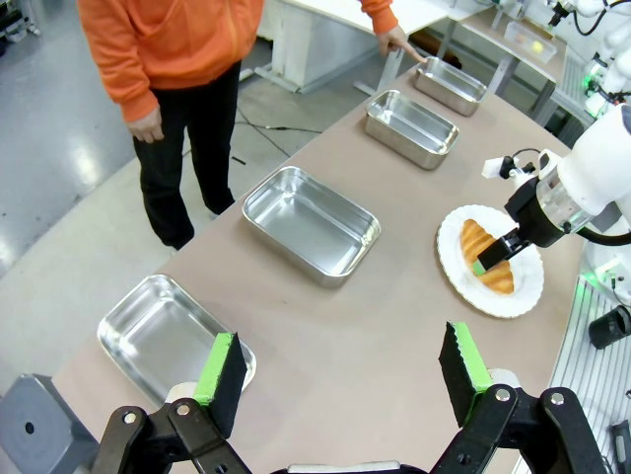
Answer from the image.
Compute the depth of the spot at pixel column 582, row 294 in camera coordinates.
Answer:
The depth of the spot at pixel column 582, row 294 is 70 cm.
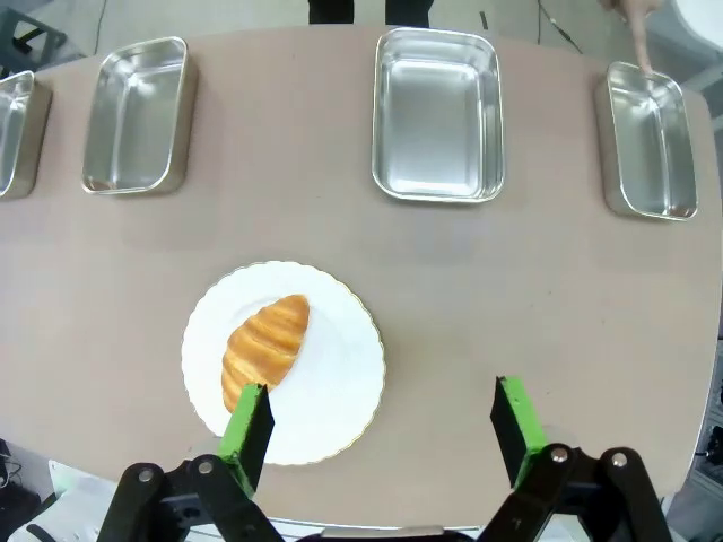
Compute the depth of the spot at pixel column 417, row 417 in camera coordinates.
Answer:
The depth of the spot at pixel column 417, row 417 is 42 cm.
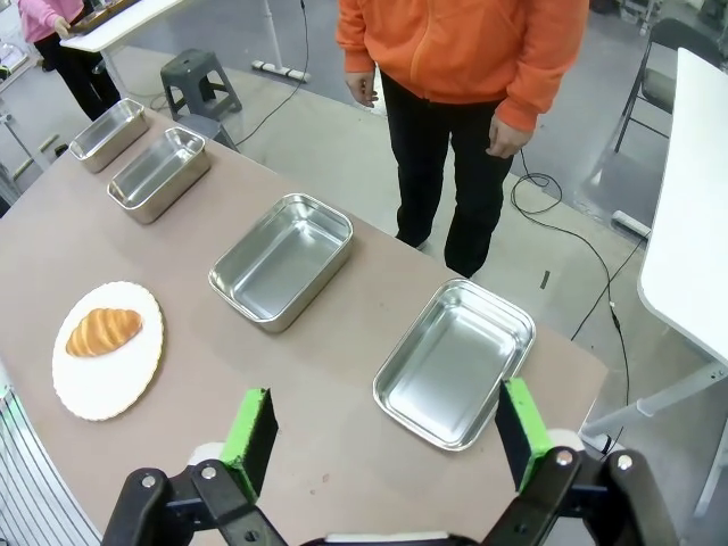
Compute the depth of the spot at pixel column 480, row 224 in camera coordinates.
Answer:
The depth of the spot at pixel column 480, row 224 is 121 cm.
